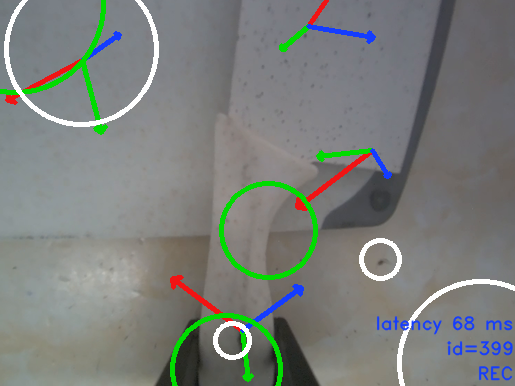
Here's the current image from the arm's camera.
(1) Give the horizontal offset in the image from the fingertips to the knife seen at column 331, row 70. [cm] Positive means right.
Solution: 3.1
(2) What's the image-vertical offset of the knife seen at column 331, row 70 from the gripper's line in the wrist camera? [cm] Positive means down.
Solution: -8.5
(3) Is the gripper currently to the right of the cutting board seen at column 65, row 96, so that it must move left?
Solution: Yes
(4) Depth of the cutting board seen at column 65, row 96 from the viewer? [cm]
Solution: 6.9
